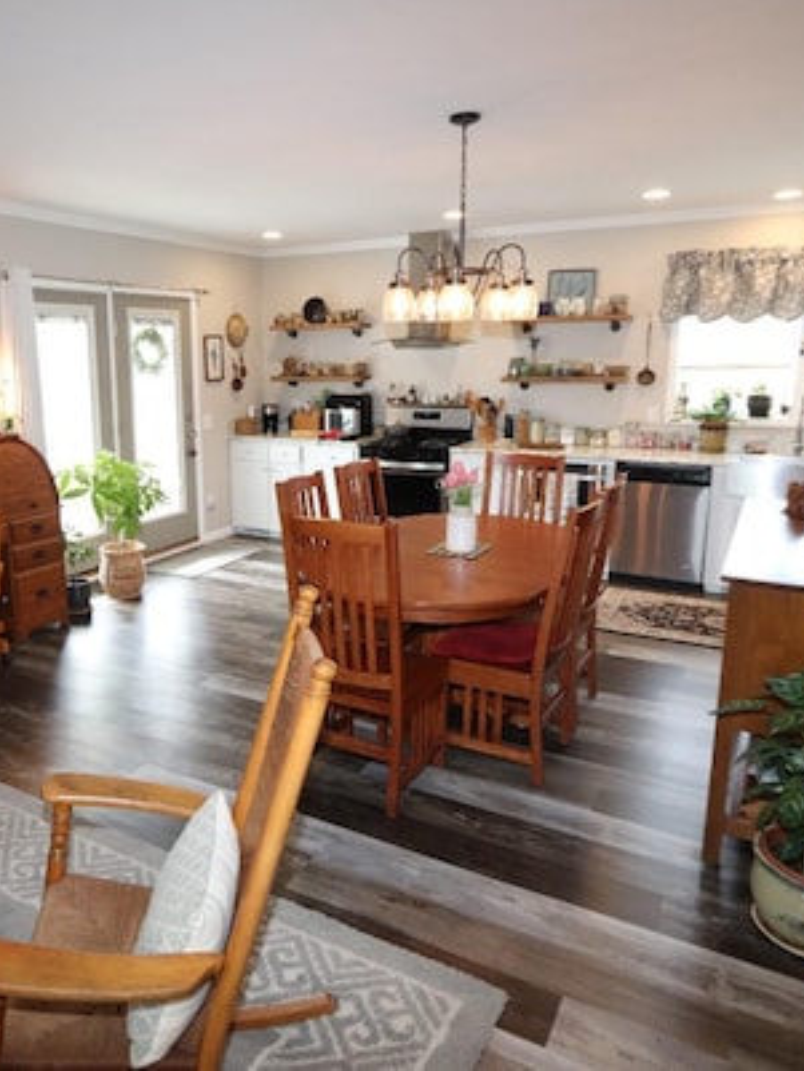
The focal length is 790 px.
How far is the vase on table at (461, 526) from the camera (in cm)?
326.0
